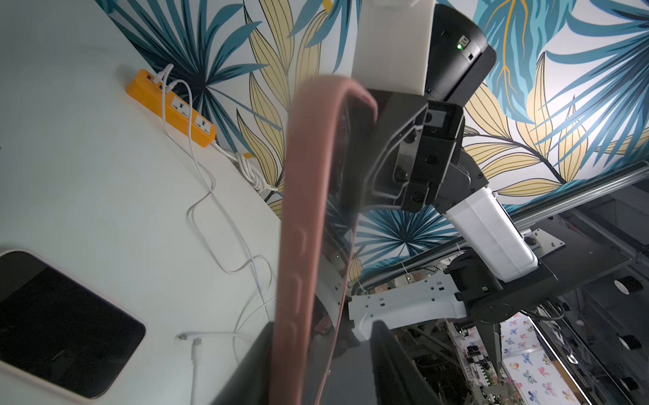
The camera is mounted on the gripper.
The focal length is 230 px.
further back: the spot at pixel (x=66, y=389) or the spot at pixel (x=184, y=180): spot at pixel (x=184, y=180)
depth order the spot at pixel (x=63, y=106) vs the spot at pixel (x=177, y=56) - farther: spot at pixel (x=177, y=56)
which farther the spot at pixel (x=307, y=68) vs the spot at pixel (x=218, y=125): spot at pixel (x=218, y=125)
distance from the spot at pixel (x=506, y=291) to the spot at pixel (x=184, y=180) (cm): 56.3
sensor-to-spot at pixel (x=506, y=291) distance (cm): 33.6
